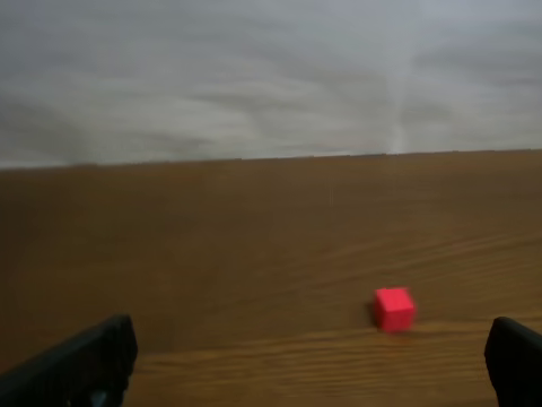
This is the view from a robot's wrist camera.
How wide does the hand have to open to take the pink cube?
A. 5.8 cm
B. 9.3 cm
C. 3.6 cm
C
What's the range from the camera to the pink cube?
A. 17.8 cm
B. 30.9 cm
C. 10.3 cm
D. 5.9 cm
B
